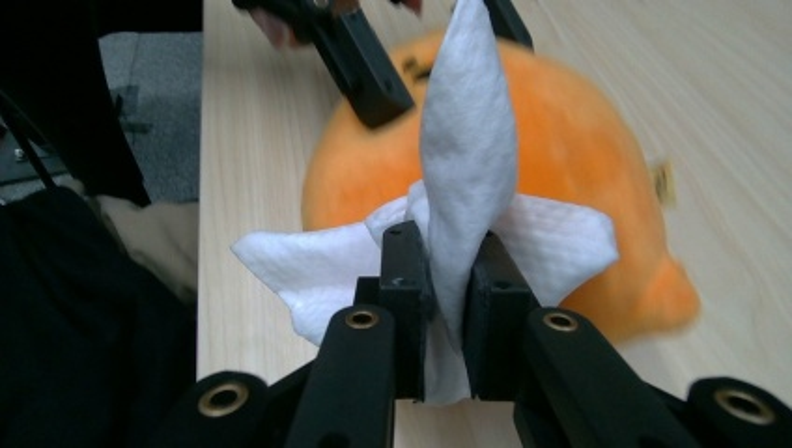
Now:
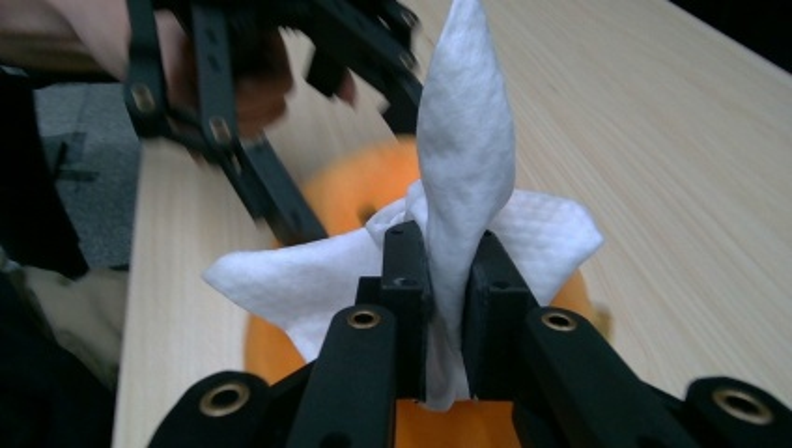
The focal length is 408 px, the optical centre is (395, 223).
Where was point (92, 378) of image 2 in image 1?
[169, 293]
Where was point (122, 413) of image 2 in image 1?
[202, 317]
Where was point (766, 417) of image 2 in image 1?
on the gripper
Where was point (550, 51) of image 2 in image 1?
out of view
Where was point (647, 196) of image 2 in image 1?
[755, 114]
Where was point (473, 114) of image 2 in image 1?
moved
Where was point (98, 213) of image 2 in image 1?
[153, 163]
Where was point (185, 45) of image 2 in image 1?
out of view
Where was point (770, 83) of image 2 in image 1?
out of view
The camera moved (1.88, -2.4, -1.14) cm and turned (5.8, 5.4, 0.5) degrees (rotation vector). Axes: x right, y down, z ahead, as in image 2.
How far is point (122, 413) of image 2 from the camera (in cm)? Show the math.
Same point in image 1: (202, 317)
Lens distortion: small
Corrected for the turn = (202, 317) rotated by (-5.8, -5.4, -0.5) degrees = (147, 370)
Parallax in y = 370 - 413 = -43 px
Pixels from centre = 370 - 223 = 147 px
Depth = (focal length · move down - pixels from centre · move ahead) / parallax = (408 · (-2.4) - 147 · (-1.14)) / (-43) = (-979.2 - (-167.58)) / (-43) = -811.62 / (-43) = 18.9 cm
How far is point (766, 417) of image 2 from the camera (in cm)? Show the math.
Same point in image 1: it moves with the camera, so can't triangulate
Depth by eye ≈ 4.9 cm
